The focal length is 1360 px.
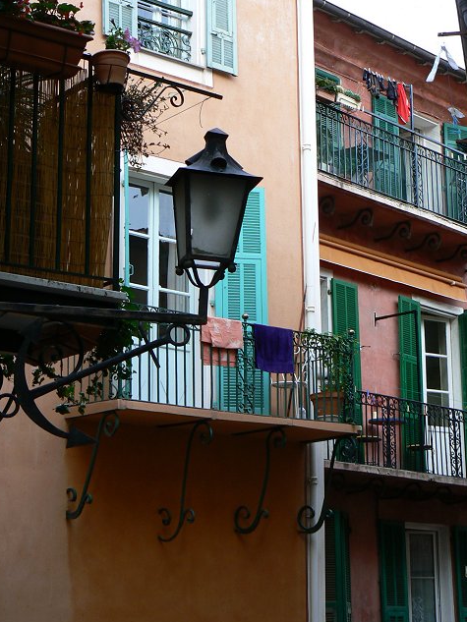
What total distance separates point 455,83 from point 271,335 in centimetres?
763

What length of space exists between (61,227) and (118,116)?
0.72 m

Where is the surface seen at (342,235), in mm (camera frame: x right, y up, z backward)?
(1415, 982, -17657)

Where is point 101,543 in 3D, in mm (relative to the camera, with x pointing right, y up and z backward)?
(-1272, -2250, -13226)

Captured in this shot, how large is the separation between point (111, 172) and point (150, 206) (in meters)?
7.62

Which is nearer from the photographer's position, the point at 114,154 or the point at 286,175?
the point at 114,154

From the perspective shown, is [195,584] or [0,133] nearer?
[0,133]

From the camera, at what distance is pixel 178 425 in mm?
13981

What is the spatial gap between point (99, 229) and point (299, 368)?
27.2 feet

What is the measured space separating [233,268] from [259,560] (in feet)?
26.9

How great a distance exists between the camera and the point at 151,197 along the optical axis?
1460 cm

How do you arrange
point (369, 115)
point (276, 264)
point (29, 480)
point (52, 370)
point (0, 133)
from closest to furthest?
point (0, 133)
point (52, 370)
point (29, 480)
point (276, 264)
point (369, 115)

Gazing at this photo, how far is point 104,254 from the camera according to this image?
22.4 ft

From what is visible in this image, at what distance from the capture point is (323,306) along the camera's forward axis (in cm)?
1713

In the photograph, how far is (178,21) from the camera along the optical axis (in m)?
15.3

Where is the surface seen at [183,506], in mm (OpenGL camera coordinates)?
(-509, -1985, -13883)

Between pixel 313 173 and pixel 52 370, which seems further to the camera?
pixel 313 173

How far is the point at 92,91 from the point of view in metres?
7.01

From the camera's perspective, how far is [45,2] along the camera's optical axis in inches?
266

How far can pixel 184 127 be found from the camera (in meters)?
14.9

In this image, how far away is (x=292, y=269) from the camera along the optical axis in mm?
15737

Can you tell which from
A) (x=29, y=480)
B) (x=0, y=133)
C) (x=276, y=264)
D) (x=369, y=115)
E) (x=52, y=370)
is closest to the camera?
(x=0, y=133)

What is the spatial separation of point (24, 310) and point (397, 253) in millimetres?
13259
